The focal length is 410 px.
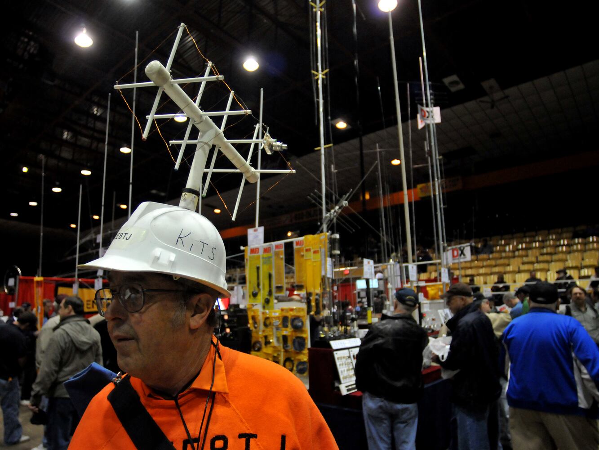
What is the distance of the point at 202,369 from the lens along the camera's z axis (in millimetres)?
1022

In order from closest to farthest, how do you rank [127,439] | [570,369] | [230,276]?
[127,439] → [570,369] → [230,276]

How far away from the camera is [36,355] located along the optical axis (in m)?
5.69

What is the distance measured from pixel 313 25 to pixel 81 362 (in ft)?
17.6

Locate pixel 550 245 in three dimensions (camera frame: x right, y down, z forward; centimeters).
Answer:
(848, 68, 1388)

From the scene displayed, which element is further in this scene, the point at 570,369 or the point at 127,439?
the point at 570,369

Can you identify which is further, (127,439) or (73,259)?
(73,259)

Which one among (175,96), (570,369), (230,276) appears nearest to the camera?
(175,96)

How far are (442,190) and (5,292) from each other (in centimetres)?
1630

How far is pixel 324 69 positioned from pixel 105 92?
427 cm

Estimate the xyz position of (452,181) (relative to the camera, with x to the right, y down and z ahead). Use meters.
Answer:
(5.27, -1.51, 14.14)

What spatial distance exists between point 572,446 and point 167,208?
290 cm

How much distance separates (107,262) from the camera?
96cm

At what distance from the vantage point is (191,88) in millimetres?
1710

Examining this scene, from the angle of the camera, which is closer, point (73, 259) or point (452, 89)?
point (452, 89)

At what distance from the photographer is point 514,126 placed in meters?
11.2

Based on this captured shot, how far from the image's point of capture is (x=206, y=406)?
95 cm

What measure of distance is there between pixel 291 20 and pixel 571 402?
6.18 m

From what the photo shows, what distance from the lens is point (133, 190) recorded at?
8883mm

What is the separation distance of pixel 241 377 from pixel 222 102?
131cm

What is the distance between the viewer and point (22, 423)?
5.65 meters

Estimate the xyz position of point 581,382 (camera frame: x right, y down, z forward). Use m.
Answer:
(1.78, 0.99, 2.59)

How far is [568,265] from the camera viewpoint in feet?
39.6
